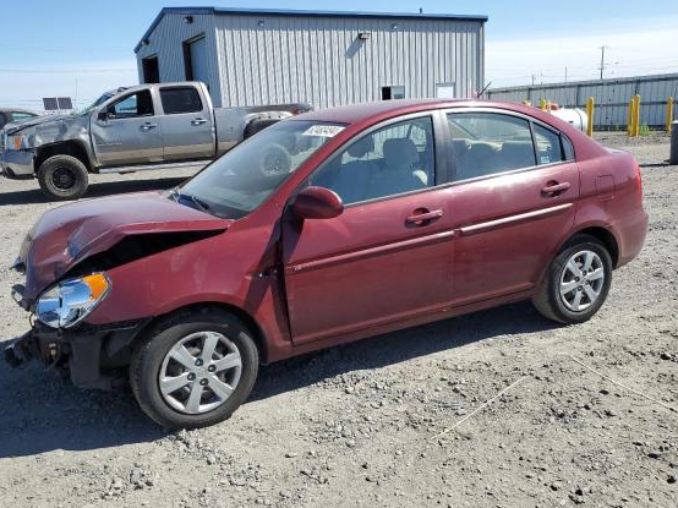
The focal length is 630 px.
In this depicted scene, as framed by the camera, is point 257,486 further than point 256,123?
No

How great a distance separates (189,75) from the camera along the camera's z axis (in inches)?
800

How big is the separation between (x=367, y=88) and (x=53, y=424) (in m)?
17.7

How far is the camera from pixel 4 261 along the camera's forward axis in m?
7.03

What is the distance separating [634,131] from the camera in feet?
74.7

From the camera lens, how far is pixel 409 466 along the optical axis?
119 inches

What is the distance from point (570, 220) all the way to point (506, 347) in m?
0.98

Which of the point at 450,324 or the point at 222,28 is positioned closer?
the point at 450,324

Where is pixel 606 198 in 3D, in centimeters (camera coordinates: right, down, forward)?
(191, -39, 453)

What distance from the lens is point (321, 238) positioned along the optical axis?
349 centimetres

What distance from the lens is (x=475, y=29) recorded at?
68.3 feet

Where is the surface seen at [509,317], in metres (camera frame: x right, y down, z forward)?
(1.32, 0.49, 4.91)

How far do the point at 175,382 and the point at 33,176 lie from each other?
33.3ft

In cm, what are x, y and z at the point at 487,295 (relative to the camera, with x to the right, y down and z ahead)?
(98, 28, 418)

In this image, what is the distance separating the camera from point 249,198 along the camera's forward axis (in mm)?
3640

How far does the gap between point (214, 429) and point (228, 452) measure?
9.5 inches

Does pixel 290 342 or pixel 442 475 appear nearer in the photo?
pixel 442 475

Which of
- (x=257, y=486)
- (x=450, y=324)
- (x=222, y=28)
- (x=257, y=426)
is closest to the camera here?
(x=257, y=486)

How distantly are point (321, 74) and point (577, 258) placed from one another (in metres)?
15.7

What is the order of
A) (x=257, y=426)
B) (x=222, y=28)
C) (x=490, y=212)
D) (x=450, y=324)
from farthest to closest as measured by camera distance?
(x=222, y=28) > (x=450, y=324) > (x=490, y=212) > (x=257, y=426)

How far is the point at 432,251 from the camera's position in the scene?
3.85 metres

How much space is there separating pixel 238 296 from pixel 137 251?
1.88ft

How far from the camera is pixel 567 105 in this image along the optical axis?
29.9 m
